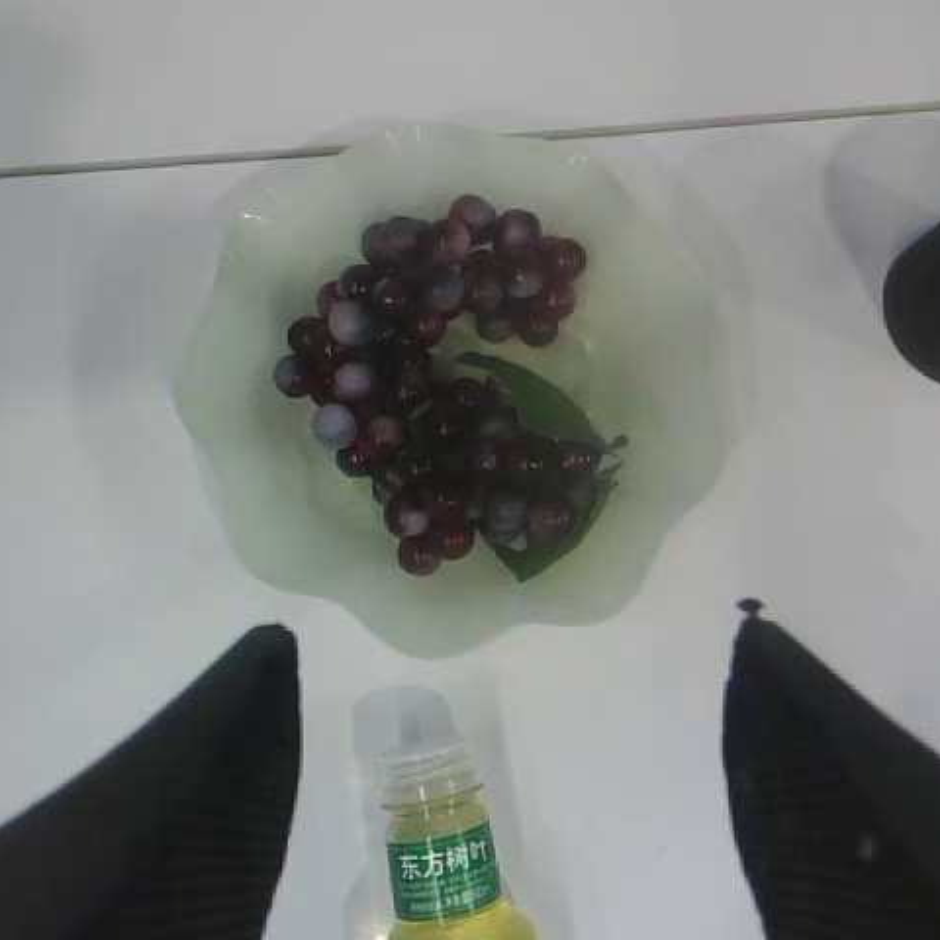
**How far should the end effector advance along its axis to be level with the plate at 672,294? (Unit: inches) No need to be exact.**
Still 12 inches.

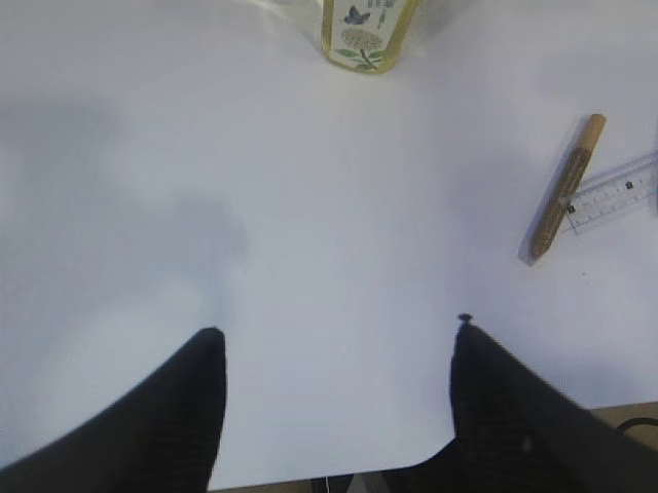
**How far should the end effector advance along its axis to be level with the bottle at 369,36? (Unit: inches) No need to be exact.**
Still 10 inches.

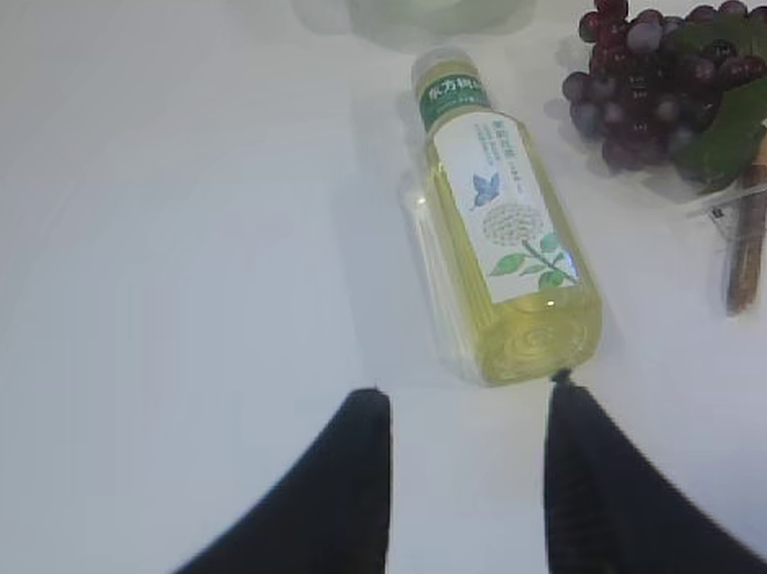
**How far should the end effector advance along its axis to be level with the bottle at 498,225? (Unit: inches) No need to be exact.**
Still 10 inches.

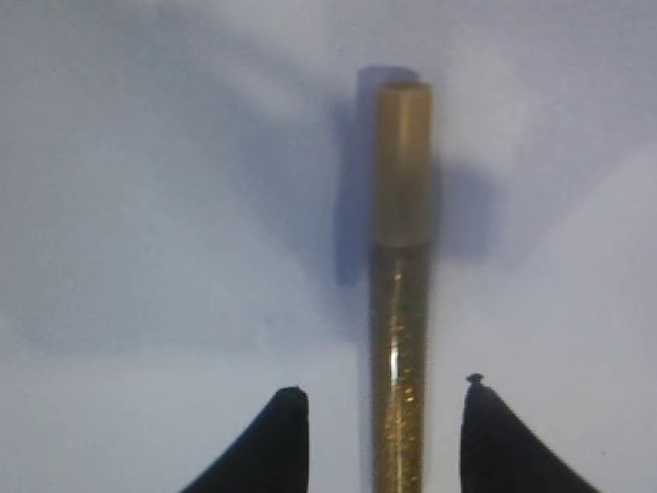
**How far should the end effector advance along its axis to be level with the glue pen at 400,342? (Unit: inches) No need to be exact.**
Still 1 inch.

